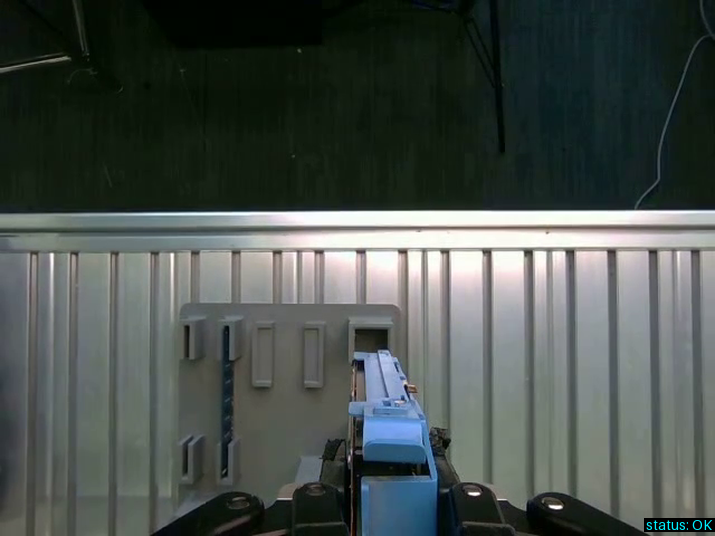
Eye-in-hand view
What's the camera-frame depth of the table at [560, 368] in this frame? From the lens, the table at [560, 368] is about 41.5 centimetres away.
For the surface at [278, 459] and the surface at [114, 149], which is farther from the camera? Seen from the camera, of the surface at [278, 459] and the surface at [114, 149] the further one is the surface at [114, 149].
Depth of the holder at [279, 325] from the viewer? The camera sees the holder at [279, 325] at a depth of 40.8 centimetres.
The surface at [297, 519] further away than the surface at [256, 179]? No.
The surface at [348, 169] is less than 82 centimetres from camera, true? No.
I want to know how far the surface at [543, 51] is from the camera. The camera is separated from the surface at [543, 51] by 123.4 centimetres.
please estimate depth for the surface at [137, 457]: Looking through the camera, the surface at [137, 457] is about 41.7 centimetres away.
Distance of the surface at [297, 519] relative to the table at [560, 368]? distance from the table at [560, 368] to the surface at [297, 519] is roughly 38.1 centimetres
